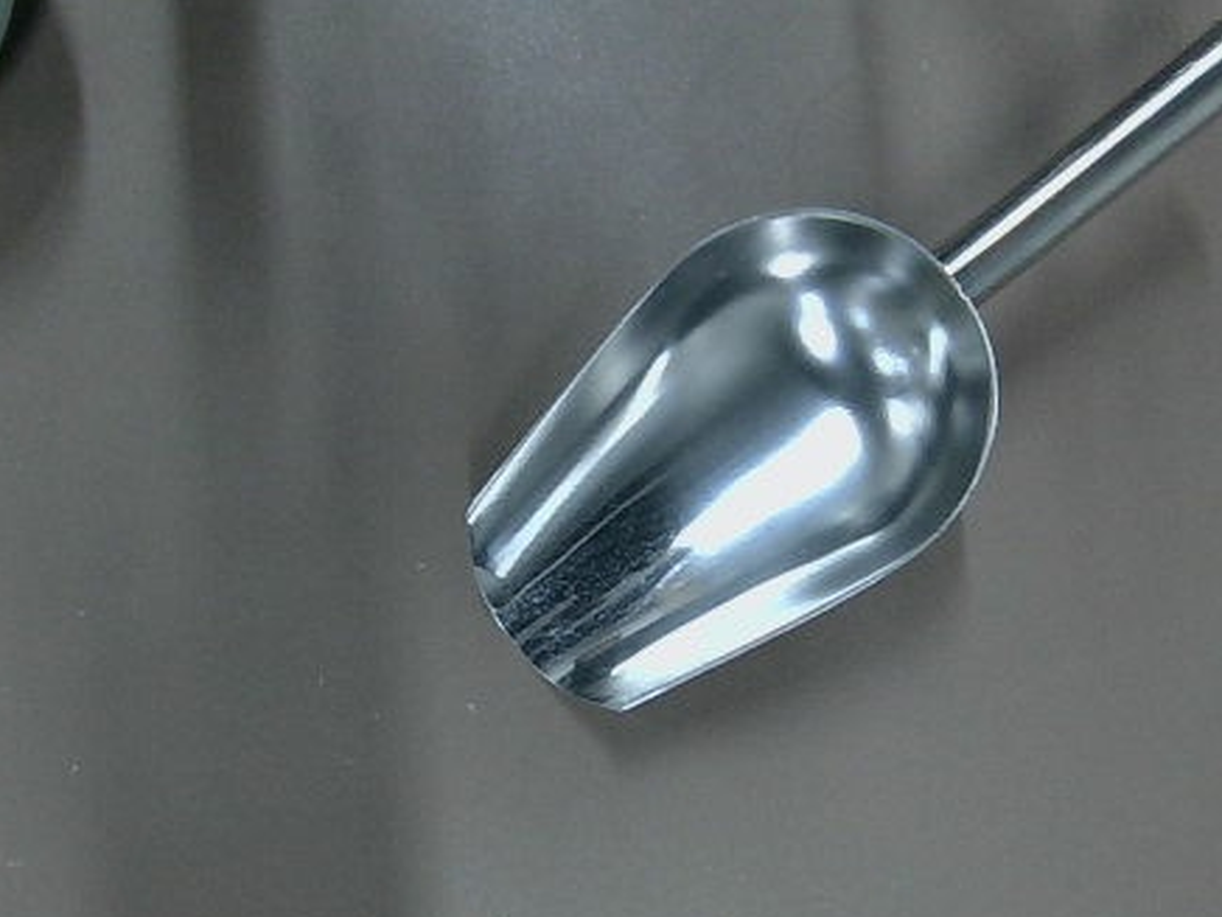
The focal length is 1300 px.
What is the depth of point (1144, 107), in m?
0.322
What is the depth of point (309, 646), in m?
0.373
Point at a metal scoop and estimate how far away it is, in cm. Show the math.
Location: (769, 438)
Edge pixels: (768, 216), (990, 438)
Size in the image = √((990 - 768)² + (438 - 216)²) = 314 px
Physical size ≈ 8.1 cm
Depth = focal length × physical size / size in the image = 1300 × 8.1 / 314 = 33.5 cm
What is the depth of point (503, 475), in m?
0.356
